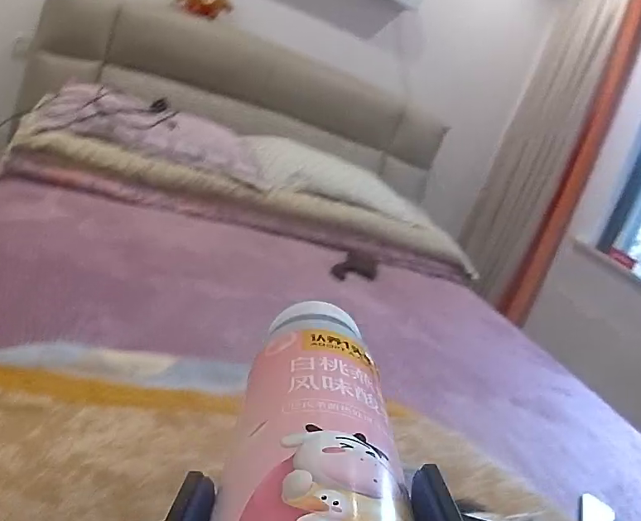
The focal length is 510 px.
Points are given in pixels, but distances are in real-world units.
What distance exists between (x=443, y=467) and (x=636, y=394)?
1.989 meters

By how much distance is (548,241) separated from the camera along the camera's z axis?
2.364m

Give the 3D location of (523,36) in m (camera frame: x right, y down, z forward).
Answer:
(1.155, -1.353, 2.606)

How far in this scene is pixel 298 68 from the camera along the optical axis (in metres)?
2.070

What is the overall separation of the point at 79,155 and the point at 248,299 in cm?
67.5

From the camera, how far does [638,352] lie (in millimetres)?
1860

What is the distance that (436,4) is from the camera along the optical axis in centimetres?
234.9

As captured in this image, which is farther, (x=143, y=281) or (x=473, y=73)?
(x=473, y=73)

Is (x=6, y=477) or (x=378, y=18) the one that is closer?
(x=6, y=477)

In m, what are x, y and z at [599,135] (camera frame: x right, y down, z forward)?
(1.367, -0.679, 2.226)

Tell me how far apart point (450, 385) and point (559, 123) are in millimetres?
1951

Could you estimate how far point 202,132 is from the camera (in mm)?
1575

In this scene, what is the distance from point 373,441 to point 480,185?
116.13 inches

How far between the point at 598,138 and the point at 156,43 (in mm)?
2040

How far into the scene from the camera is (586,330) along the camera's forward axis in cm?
212.5

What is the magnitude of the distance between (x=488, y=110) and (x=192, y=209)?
1.964 meters

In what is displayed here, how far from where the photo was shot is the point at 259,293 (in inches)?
41.97

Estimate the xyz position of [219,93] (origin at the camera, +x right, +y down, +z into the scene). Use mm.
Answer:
(-397, -682, 1949)

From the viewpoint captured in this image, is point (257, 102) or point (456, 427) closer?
point (456, 427)

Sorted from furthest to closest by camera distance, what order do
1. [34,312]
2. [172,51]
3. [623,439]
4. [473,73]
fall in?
[473,73]
[172,51]
[623,439]
[34,312]

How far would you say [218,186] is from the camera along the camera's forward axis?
148.1cm

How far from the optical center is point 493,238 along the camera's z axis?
8.653 ft

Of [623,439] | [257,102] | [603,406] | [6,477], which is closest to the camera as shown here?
[6,477]
